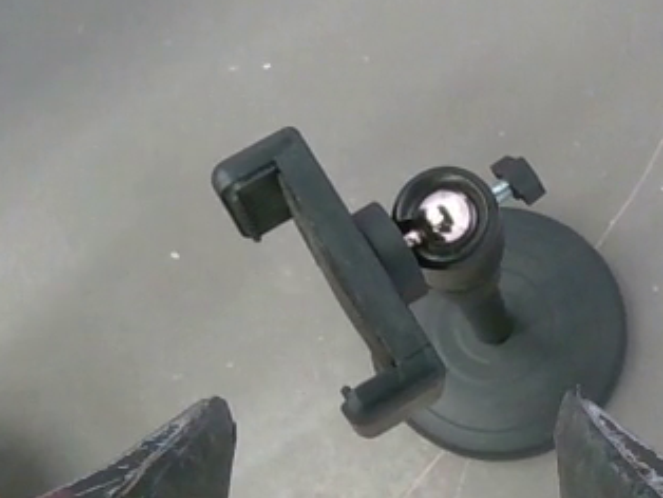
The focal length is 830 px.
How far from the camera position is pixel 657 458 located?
10.6cm

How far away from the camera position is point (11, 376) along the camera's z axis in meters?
0.43

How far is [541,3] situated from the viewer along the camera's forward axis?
15.84 inches

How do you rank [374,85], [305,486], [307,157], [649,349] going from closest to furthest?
[307,157] → [649,349] → [305,486] → [374,85]

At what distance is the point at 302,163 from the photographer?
7.86 inches

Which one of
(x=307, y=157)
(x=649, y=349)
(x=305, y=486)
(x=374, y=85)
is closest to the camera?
(x=307, y=157)

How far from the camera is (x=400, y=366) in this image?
0.596 feet

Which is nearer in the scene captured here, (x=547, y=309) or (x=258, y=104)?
(x=547, y=309)

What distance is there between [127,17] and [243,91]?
8.4 cm

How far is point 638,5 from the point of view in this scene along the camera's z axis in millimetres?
389

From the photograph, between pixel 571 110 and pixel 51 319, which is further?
pixel 51 319

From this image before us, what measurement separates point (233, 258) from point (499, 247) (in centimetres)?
21.8

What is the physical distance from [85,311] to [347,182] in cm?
14.6

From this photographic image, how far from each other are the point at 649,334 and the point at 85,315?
0.27m

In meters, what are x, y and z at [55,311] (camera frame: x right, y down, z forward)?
(-0.138, 0.032, 0.430)

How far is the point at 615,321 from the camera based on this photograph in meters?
0.34

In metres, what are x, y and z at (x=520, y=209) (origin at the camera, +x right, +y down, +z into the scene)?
(0.085, -0.017, 0.367)

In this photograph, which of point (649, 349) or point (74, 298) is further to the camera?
point (74, 298)

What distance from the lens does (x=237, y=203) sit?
204 millimetres

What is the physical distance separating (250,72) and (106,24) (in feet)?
0.30

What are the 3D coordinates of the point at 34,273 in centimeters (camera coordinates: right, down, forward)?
(-15.1, 1.3, 43.9)

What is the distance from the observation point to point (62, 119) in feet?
1.51

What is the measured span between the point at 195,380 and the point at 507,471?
6.04 inches
